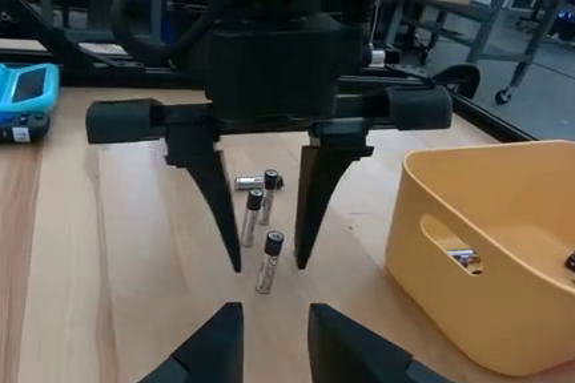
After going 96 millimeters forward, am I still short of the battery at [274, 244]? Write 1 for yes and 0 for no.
1
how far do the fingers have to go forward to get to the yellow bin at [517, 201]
Around 245 millimeters
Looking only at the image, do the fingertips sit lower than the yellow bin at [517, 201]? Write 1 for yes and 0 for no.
1
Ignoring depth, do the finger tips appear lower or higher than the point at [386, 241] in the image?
Lower
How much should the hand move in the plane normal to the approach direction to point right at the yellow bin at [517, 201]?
Right by 219 millimeters, down by 37 millimeters
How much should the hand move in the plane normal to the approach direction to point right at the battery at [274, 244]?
Right by 11 millimeters, down by 34 millimeters
